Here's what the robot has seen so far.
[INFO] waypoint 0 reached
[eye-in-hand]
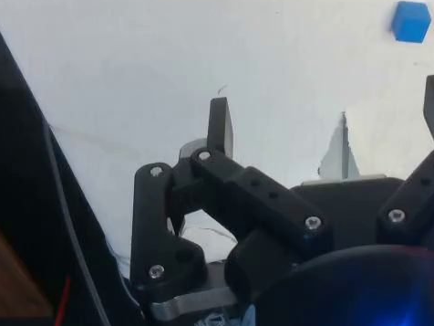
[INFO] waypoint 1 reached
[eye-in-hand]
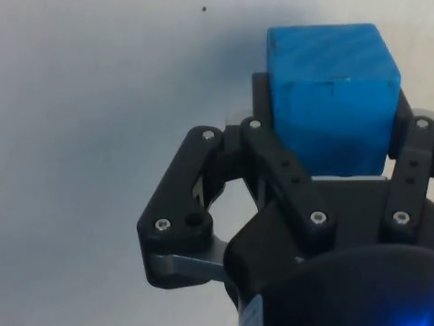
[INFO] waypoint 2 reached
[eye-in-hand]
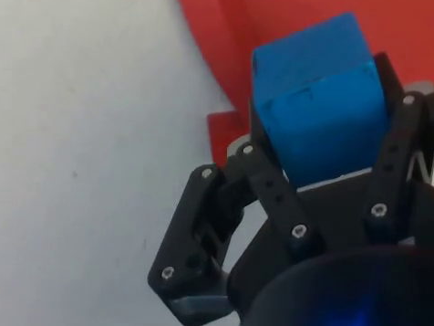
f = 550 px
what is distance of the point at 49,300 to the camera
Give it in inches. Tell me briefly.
The camera depth at the point at 49,300 is 20 inches.
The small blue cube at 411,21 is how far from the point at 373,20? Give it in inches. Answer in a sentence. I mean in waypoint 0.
Taking depth into account, the point at 373,20 and the small blue cube at 411,21 are 2 inches apart.
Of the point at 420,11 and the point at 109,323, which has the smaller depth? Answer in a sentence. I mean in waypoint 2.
Between the point at 109,323 and the point at 420,11, the nearer to the camera turns out to be the point at 420,11.
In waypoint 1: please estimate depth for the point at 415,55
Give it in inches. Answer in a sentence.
Seen from the camera, the point at 415,55 lies at a depth of 13 inches.
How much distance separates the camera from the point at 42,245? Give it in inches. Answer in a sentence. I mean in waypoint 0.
The camera sees the point at 42,245 at a depth of 55 inches.
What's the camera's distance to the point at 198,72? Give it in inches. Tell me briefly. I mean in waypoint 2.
The depth of the point at 198,72 is 15 inches.
